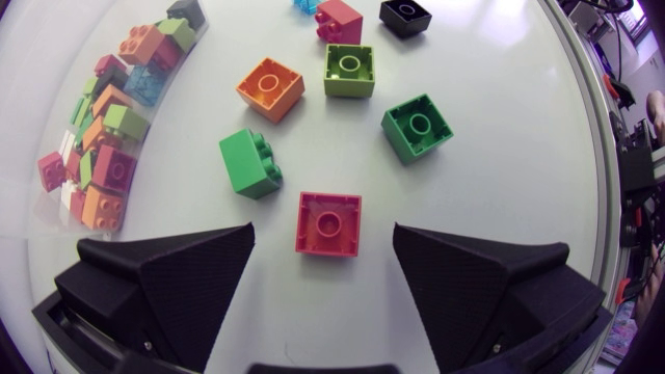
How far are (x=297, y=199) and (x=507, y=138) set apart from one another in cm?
16.8

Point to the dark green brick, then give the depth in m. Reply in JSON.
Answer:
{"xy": [418, 124], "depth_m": 0.136}

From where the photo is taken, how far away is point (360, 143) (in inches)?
5.87

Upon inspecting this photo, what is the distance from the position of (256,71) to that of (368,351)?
19.9 cm

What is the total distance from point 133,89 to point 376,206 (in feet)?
0.645

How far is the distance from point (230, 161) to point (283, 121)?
0.053 m

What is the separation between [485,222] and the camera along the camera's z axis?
0.431ft

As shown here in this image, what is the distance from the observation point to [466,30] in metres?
0.173

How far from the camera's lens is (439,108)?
15.3 cm

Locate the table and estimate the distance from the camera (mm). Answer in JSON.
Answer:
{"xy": [499, 178], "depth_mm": 138}

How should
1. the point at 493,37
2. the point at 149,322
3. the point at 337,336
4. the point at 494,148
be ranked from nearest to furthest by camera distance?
the point at 149,322, the point at 337,336, the point at 494,148, the point at 493,37

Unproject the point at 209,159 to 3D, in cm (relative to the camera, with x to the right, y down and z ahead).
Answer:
(-8.0, -0.7, 15.3)

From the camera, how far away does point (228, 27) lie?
0.609ft

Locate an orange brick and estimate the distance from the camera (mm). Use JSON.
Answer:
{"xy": [269, 88], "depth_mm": 148}

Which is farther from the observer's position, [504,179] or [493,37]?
[493,37]

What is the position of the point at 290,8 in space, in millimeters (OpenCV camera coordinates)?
(-31, -153, 186)

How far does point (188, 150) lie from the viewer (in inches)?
6.13

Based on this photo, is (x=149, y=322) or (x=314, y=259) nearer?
(x=149, y=322)

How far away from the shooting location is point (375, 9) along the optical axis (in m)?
0.180

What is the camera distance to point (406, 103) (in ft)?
0.424

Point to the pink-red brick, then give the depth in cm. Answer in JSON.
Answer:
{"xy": [329, 212], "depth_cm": 11.7}
